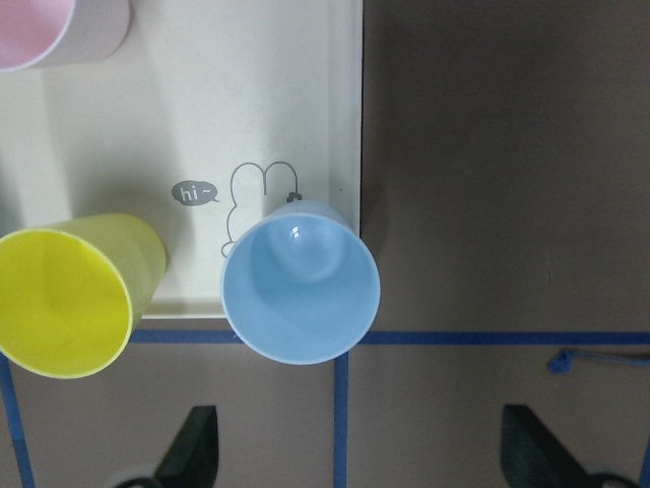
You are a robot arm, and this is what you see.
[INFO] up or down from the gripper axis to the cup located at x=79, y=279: up
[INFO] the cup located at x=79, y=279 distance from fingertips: 0.204 meters
